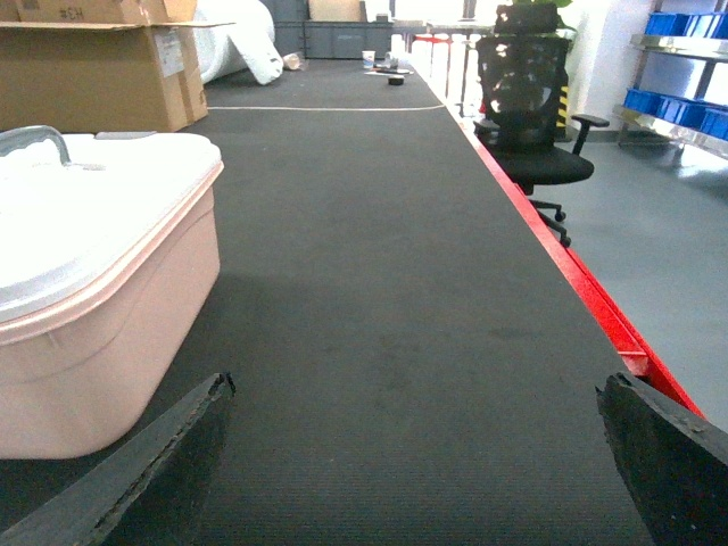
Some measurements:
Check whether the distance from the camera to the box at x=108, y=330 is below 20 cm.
no
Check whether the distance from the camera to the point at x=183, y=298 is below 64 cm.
yes
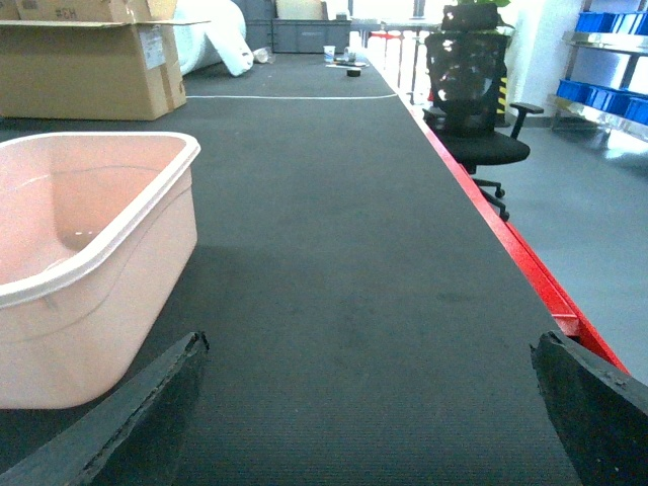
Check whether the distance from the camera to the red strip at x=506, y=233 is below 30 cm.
no
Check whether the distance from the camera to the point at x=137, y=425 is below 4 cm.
no
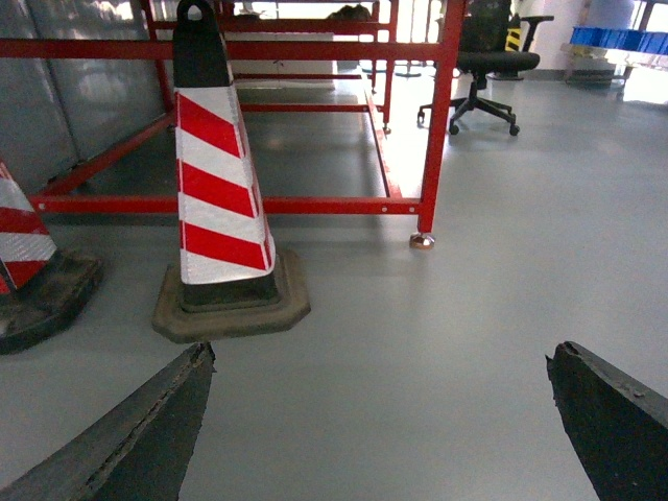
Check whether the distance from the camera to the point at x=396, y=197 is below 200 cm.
yes
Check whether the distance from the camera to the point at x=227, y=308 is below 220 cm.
yes
